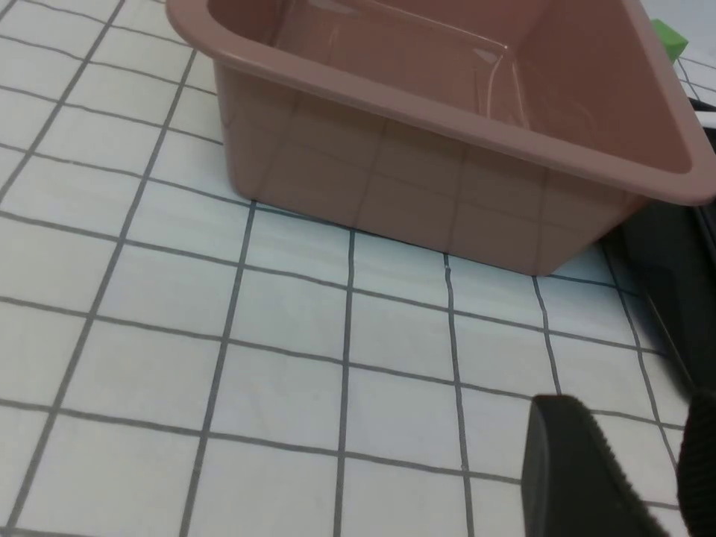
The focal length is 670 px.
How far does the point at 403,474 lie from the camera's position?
238 millimetres

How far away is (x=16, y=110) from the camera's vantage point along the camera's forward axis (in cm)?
30.8

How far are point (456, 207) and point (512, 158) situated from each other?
0.039 metres

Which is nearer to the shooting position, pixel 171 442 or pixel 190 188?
pixel 171 442

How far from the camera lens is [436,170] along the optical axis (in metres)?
0.270

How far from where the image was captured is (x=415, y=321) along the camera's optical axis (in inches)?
11.39

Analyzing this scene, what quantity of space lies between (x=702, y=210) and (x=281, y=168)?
10.50 inches

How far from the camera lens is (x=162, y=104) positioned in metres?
0.341

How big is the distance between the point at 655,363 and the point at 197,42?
24.4 cm

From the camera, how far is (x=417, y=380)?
0.268 meters

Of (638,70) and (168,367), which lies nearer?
(168,367)

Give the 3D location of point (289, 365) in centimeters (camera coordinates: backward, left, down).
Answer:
(-25.5, 2.6, 3.7)

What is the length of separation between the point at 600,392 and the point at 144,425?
7.44 inches

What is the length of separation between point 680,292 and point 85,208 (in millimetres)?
282

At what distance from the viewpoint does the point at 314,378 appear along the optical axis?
25.5 centimetres

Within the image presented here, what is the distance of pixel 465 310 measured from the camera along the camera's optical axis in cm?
30.3

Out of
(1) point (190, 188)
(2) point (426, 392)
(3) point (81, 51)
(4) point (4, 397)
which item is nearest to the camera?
(4) point (4, 397)

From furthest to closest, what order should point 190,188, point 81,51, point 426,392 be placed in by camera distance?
1. point 81,51
2. point 190,188
3. point 426,392

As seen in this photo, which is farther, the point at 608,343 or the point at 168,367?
the point at 608,343

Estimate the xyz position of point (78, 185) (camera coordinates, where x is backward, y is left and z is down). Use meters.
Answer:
(-0.288, 0.117, -0.035)

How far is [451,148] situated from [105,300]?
0.465 feet

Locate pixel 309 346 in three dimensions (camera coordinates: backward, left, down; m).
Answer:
(-0.264, 0.019, 0.031)

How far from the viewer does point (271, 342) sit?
0.854 ft
